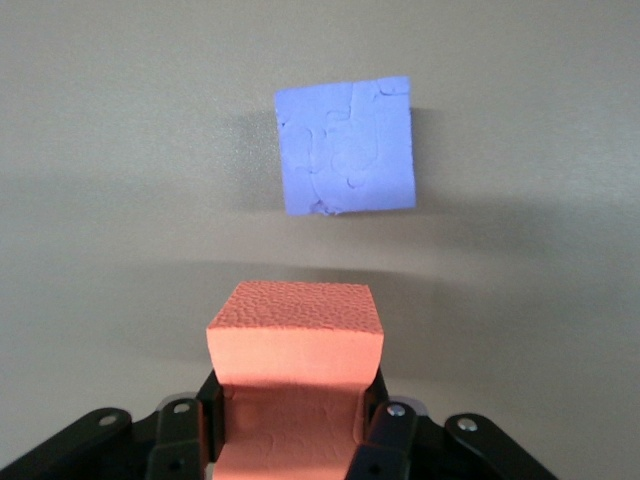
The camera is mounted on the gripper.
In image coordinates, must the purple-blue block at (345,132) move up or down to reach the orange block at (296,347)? down
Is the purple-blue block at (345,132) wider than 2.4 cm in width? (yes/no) yes
